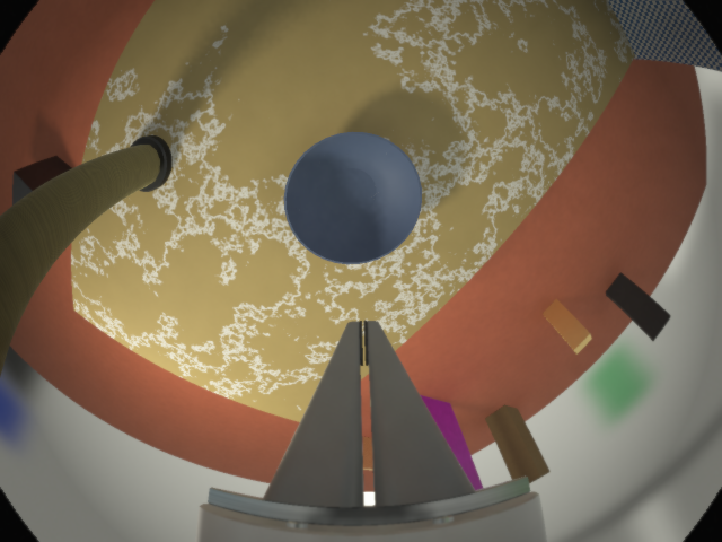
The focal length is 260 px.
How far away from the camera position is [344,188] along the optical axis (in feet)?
1.22

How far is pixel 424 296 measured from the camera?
1.650 ft

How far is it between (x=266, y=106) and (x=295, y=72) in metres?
0.06

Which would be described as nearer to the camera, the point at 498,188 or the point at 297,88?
the point at 297,88

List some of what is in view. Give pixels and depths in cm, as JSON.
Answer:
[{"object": "bowl", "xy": [352, 198], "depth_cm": 38.1}]

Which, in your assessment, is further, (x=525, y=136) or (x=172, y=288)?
(x=172, y=288)

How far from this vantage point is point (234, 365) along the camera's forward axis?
539 mm

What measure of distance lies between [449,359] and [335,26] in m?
1.95

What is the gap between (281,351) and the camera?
1.741 ft

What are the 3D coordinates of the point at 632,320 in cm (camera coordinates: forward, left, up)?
(147.5, -255.7, -46.2)

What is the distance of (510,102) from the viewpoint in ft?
1.06

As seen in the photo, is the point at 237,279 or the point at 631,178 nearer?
the point at 237,279

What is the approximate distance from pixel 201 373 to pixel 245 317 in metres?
0.26

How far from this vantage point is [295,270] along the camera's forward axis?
0.43 m

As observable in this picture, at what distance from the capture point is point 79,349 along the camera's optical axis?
4.292 ft

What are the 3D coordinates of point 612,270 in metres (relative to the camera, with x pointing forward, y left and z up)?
(1.659, -2.370, 0.005)

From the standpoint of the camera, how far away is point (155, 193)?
1.060 ft

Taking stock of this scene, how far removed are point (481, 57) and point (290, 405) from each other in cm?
89.0
